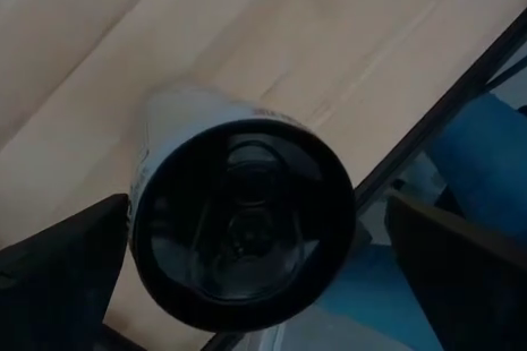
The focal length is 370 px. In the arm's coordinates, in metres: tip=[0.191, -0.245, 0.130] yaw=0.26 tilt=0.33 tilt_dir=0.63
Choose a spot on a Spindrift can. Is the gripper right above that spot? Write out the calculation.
Spindrift can: pixel (243, 198)
Going straight down, the gripper lands at: (265, 214)
Gap right in the picture ≈ -0.011 m
Gap up in the picture ≈ 0.010 m
Picture right, in the arm's axes = (cos(yaw), sin(yaw)) = (cos(0.26), sin(0.26)) = (0.966, 0.257)
Picture up, in the arm's axes = (-sin(yaw), cos(yaw)) = (-0.257, 0.966)
Move = gap right · picture right + gap up · picture up = -0.011 · (0.966, 0.257) + 0.010 · (-0.257, 0.966) = (-0.013, 0.007) m
Target = tip + move = (0.191, -0.245) + (-0.013, 0.007) = (0.178, -0.238) m
Length of the move = √((-0.013)² + 0.007²) = 0.015 m
Lined up (within 0.02 m)? 0.015 < 0.02, so yes
